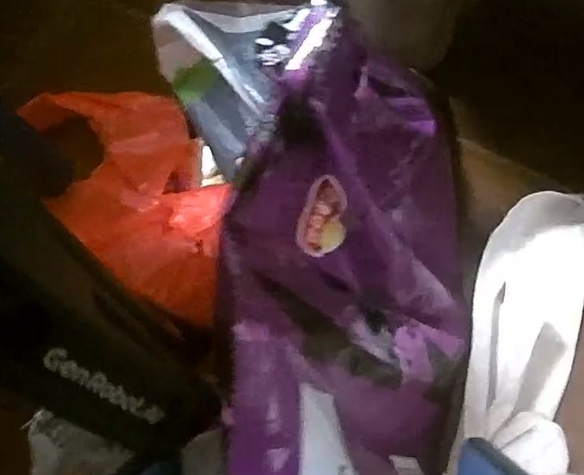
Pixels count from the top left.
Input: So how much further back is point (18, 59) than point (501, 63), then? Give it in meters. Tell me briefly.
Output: Something like 0.061 metres.
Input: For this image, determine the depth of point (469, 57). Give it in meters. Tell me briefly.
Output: Looks like 0.277 metres.
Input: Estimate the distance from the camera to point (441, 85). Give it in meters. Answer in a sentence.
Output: I'd say 0.274 metres.
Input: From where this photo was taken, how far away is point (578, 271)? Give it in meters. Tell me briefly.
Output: Somewhere near 0.212 metres.
